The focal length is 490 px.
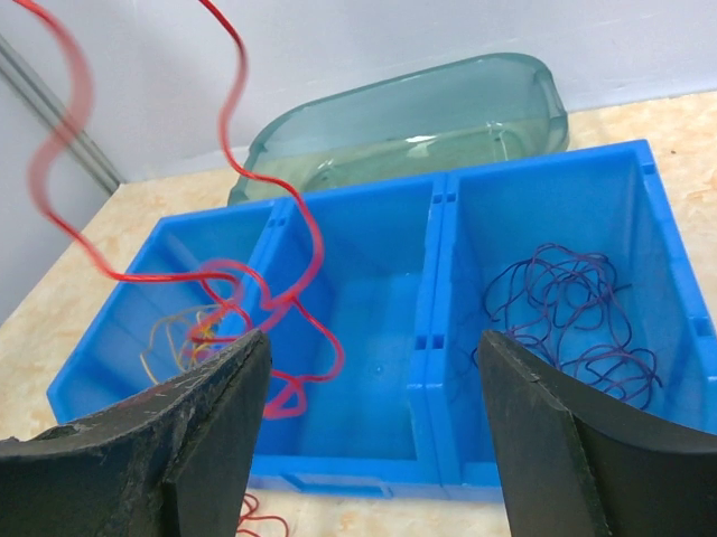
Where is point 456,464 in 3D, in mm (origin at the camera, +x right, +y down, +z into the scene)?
(58, 116, 281)

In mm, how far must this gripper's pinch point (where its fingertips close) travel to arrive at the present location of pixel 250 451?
48

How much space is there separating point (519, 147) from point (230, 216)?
1.133ft

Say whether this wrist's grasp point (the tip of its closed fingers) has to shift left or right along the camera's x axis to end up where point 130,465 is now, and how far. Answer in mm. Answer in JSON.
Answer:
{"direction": "left", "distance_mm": 37}

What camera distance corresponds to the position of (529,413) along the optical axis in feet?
0.32

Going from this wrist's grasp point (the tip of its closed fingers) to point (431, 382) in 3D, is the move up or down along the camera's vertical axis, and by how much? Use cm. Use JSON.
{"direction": "down", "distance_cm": 4.3}

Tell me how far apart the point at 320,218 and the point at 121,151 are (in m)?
0.59

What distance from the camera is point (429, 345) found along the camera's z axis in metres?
0.29

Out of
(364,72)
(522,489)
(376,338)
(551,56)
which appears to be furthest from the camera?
(364,72)

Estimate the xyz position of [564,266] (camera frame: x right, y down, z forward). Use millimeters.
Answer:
(183, -2, 419)

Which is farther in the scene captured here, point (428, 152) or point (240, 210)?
point (428, 152)

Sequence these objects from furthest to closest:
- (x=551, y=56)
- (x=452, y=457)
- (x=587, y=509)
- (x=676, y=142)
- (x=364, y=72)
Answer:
(x=364, y=72) → (x=551, y=56) → (x=676, y=142) → (x=452, y=457) → (x=587, y=509)

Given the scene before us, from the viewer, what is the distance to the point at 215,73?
2.344 ft

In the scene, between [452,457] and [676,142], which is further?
[676,142]

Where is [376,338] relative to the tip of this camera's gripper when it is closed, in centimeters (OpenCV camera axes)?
(1.2, 4.4, 30.2)

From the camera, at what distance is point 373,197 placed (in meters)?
0.42

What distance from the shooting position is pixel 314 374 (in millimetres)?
446

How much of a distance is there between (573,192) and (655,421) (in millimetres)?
336

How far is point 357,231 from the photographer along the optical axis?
459 millimetres

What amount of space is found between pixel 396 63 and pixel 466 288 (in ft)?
1.28

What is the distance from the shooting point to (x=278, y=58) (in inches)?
26.52

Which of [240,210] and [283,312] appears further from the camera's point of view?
[240,210]

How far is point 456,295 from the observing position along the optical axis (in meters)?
0.33

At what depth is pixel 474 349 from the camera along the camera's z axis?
353 mm

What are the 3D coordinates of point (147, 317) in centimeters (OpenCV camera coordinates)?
(-20.0, 4.7, 47.4)

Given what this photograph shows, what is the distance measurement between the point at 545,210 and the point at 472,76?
0.897 ft
